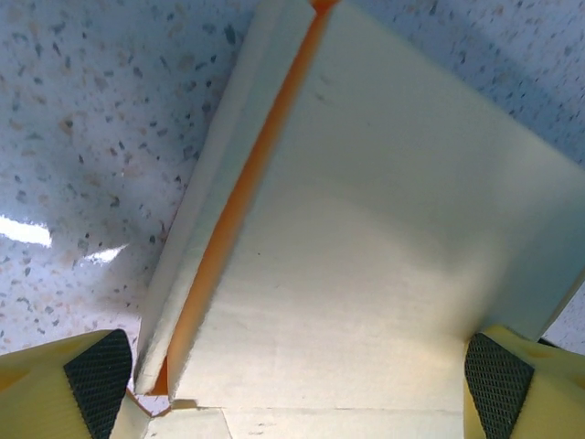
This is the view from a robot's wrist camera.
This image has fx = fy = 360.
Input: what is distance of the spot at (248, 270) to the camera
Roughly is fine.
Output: 8 cm
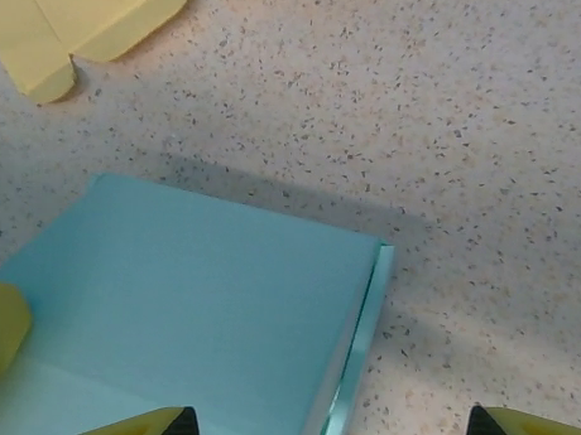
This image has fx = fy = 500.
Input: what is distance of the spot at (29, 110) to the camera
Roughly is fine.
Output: 33 cm
